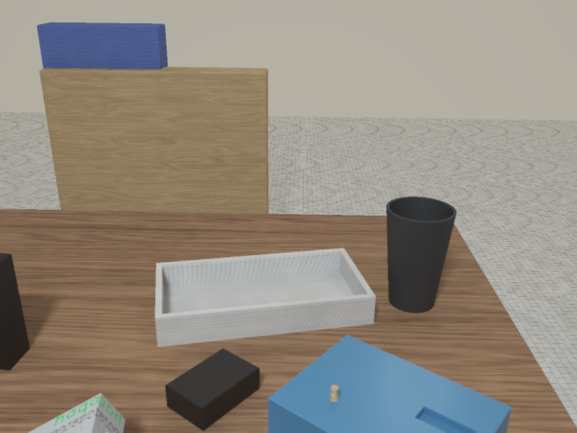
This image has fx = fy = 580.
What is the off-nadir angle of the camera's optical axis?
67°
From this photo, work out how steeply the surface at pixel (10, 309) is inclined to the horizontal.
90°
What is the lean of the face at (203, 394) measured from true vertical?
90°
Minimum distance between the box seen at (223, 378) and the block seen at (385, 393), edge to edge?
7 cm
